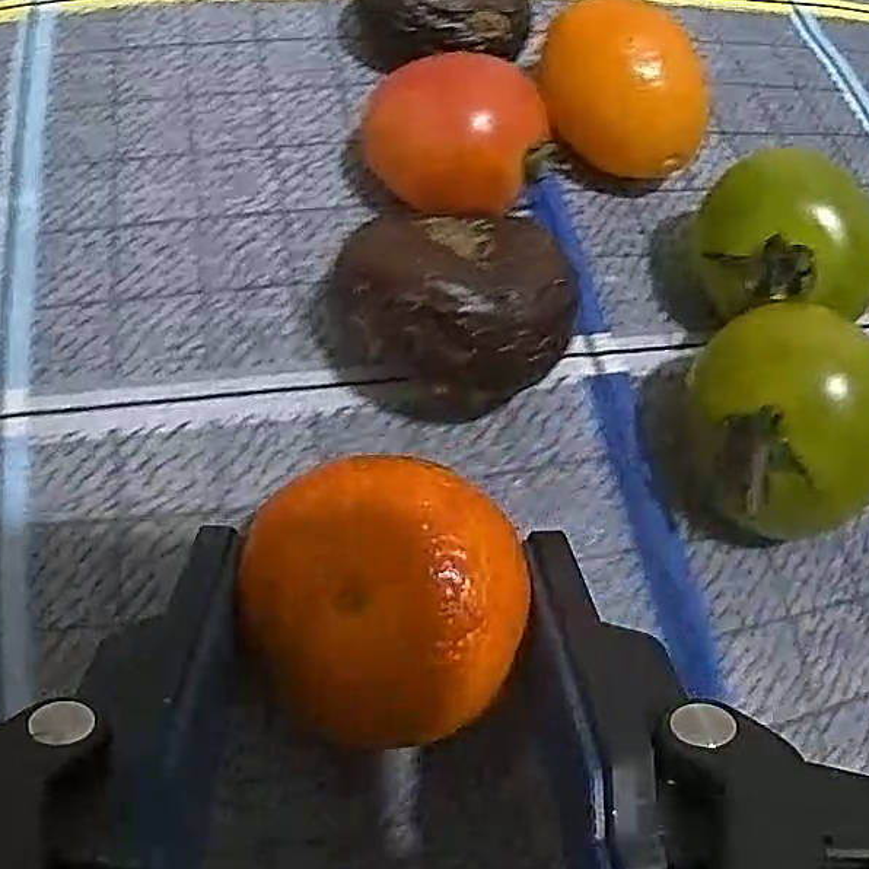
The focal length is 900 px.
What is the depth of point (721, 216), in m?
0.15
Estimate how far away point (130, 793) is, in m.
0.07
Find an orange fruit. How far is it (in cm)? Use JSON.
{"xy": [626, 85], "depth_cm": 16.0}
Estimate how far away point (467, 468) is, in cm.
14.2
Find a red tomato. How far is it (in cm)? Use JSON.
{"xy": [455, 131], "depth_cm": 15.0}
